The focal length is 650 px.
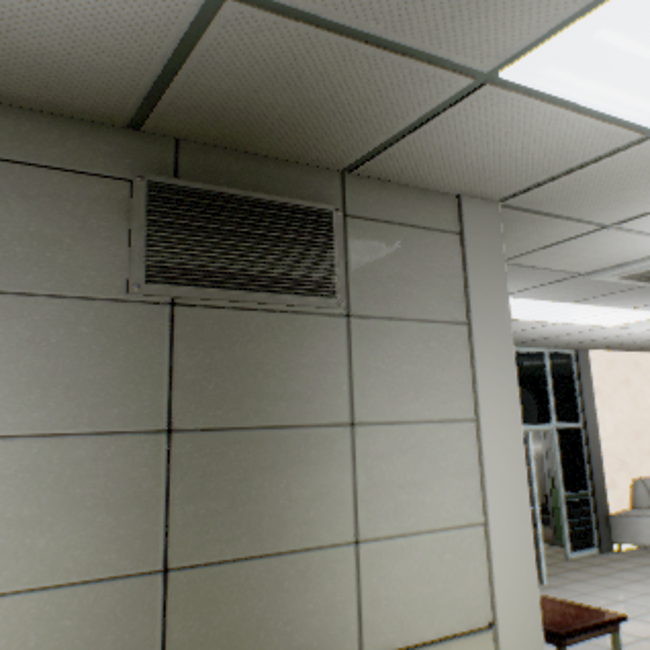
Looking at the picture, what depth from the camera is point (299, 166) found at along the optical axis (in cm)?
301

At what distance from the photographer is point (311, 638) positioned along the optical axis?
270 centimetres

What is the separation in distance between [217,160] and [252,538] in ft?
5.11

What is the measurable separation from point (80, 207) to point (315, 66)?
1044 mm

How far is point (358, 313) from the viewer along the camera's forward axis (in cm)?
305

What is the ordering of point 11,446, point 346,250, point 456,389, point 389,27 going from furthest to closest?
1. point 456,389
2. point 346,250
3. point 11,446
4. point 389,27

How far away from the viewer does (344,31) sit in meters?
1.99

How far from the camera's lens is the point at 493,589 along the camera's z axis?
316cm

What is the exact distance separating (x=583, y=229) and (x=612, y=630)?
3.41 m

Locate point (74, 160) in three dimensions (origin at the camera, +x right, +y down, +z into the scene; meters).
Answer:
(-0.96, -0.64, 2.50)

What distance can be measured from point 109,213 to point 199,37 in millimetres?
832

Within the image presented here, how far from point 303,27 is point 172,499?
173 cm

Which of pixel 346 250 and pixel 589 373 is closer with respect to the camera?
pixel 346 250

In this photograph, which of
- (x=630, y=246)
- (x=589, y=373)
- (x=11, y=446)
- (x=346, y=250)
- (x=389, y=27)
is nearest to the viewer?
(x=389, y=27)

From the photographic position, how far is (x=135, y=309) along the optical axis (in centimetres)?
254

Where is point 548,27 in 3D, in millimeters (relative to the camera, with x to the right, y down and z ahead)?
(708, -943, 1963)

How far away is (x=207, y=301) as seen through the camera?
269 cm

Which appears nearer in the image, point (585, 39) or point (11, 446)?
point (585, 39)

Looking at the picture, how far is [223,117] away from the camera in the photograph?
2517mm

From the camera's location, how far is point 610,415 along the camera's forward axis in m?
11.4

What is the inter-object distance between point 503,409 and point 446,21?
206 centimetres

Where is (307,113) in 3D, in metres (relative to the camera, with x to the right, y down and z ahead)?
(-0.07, -0.83, 2.50)

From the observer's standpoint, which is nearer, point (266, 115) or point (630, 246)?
point (266, 115)
